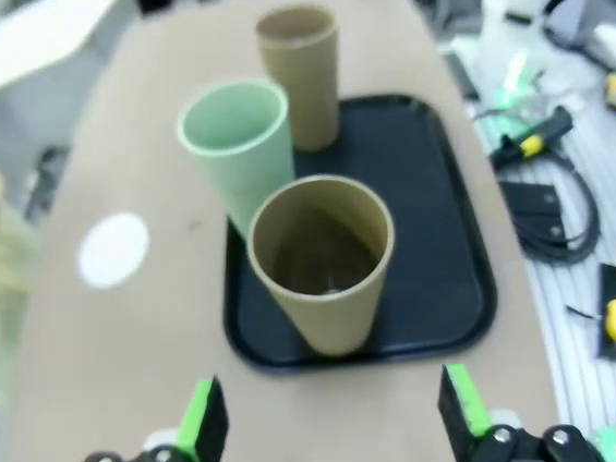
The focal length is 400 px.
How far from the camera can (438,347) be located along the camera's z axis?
0.338m

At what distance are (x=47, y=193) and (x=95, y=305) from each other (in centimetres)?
99.8

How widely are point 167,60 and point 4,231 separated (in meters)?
0.429

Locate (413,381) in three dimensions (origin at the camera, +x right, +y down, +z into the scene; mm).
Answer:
(95, 134, 328)

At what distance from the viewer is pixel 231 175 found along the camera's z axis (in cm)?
29.9

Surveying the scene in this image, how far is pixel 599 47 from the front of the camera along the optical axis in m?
0.723

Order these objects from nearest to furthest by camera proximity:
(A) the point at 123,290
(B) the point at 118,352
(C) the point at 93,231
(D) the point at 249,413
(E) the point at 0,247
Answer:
1. (D) the point at 249,413
2. (B) the point at 118,352
3. (A) the point at 123,290
4. (C) the point at 93,231
5. (E) the point at 0,247

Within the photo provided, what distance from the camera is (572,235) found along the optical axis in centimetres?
53.2

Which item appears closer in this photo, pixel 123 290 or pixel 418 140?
pixel 123 290

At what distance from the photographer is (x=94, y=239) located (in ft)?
1.503

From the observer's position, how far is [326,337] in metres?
0.284

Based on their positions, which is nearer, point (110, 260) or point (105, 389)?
point (105, 389)

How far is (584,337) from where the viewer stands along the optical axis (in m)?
0.448

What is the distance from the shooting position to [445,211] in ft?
1.356

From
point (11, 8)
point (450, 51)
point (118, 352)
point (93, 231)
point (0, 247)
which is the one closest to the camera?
point (118, 352)

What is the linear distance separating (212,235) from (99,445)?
26.1cm

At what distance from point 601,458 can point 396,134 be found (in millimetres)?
497

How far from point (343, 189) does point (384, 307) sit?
0.158 m

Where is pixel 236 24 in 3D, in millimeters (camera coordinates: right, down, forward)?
(-134, -393, 677)

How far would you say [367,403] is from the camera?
0.324 metres

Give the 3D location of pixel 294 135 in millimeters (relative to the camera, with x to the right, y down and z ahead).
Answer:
(-15, -112, 459)

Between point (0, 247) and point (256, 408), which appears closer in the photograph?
point (256, 408)

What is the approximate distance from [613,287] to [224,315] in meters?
0.549
